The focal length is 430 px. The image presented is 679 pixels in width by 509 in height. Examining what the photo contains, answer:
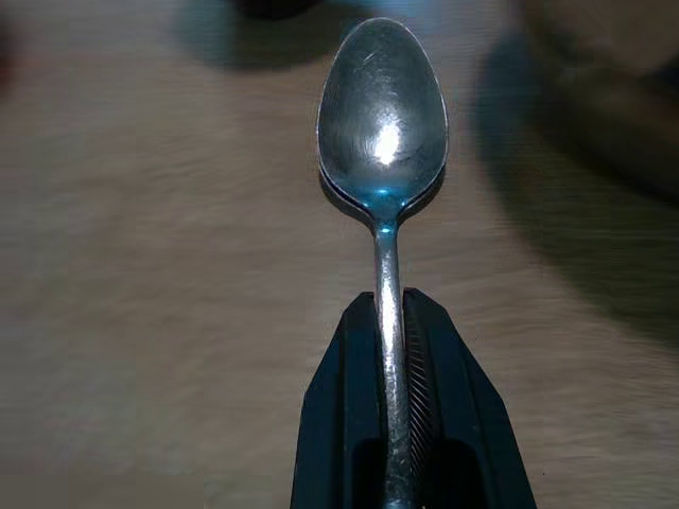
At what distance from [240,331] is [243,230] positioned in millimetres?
32

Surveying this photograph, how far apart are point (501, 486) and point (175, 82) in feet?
0.56

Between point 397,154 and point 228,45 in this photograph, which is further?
point 228,45

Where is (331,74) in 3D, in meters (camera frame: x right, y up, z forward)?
(-0.002, 0.053, 0.131)

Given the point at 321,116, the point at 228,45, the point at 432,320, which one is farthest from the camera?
the point at 228,45

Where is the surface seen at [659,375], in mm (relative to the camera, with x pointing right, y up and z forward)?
(76, -30, 103)

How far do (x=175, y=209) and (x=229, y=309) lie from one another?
0.04 m

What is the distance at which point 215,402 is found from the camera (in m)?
0.11

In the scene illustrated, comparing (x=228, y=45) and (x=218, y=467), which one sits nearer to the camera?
(x=218, y=467)

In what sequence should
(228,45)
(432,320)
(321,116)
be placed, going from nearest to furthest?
(432,320), (321,116), (228,45)

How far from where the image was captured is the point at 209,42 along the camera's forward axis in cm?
18.1

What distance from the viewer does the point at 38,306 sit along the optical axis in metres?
0.13

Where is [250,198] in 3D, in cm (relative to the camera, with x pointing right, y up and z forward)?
(-2.8, 1.6, 13.9)

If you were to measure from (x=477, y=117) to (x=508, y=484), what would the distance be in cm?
11.9

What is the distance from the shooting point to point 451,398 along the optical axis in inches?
2.83

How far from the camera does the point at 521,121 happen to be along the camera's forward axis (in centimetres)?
14.5

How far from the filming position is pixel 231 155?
148 mm

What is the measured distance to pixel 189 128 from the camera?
0.513ft

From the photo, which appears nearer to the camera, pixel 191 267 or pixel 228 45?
pixel 191 267

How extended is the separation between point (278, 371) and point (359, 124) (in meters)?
0.07

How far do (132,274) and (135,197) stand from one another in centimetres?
2.9

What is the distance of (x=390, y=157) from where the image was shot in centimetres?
12.0

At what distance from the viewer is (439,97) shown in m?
0.13
